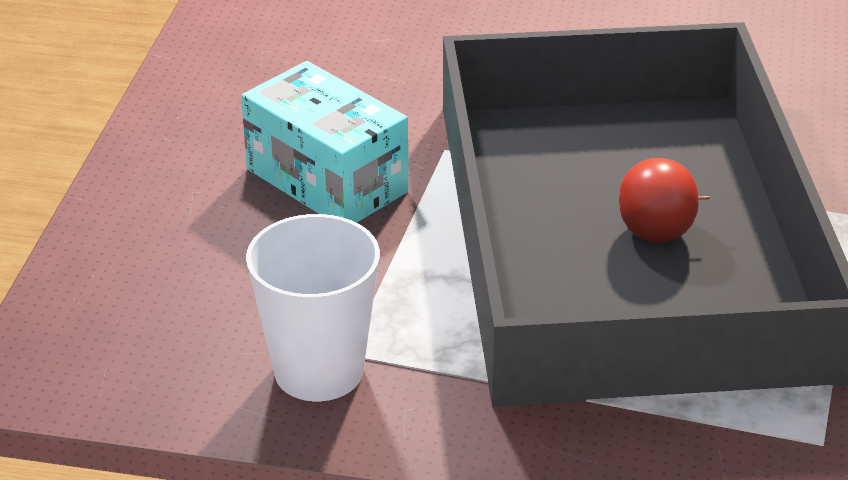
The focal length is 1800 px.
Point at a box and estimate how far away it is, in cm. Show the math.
Location: (326, 143)
Edge pixels: (241, 97), (408, 190)
Size in pixels = √((408 − 241)² + (190 − 97)²) = 191 px
True size ≈ 15.5 cm
Distance from the camera = focal length × true size ÷ size in pixels = 1800 × 15.5 ÷ 191 = 146.1 cm
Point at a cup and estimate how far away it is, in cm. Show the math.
Location: (315, 325)
Edge pixels: (303, 215), (346, 393)
Size in pixels = √((346 − 303)² + (393 − 215)²) = 183 px
True size ≈ 13.0 cm
Distance from the camera = focal length × true size ÷ size in pixels = 1800 × 13.0 ÷ 183 = 127.9 cm
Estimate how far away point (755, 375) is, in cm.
128.1
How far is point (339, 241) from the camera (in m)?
1.28
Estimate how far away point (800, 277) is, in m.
1.38
